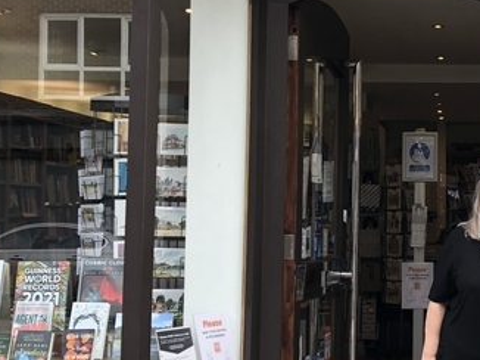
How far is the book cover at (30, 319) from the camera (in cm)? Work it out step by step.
Edge pixels: (12, 320), (52, 320)
True size: about 17.9 cm
Apparent size = 52 - 12 = 40 px
Focal length: about 1020 px
Distance from the camera = focal length * true size / apparent size = 1020 * 17.9 / 40 = 456.4 cm
